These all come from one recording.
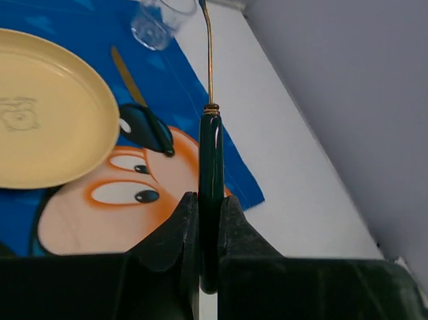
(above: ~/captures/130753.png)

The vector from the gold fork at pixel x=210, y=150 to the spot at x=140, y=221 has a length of 24.8 centimetres.
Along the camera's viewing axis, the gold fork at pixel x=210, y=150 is 13.7 centimetres out.
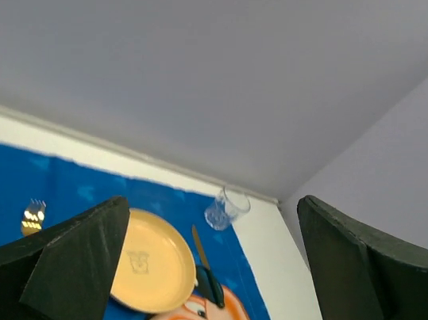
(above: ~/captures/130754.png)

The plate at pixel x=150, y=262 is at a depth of 55.2 centimetres.
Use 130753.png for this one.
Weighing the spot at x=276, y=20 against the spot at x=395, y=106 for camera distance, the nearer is the spot at x=395, y=106.
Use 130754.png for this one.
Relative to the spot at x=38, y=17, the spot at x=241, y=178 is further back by 43.9 centimetres.
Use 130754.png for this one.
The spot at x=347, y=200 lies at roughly 93.8 centimetres from the camera.
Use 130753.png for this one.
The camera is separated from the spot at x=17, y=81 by 35.6 centimetres.
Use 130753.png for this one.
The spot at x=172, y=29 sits 50.1 centimetres from the camera.
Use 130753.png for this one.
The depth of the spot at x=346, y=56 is 68.8 centimetres.
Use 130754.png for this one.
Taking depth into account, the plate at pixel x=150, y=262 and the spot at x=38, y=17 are 45.6 centimetres apart.
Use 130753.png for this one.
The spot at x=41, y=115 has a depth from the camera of 35.2 centimetres.
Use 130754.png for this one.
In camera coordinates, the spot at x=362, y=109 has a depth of 88.6 centimetres.
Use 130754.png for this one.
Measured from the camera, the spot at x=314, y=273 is 12.6 centimetres away.
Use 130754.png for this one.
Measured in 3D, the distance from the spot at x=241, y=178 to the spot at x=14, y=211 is 62.8 centimetres.
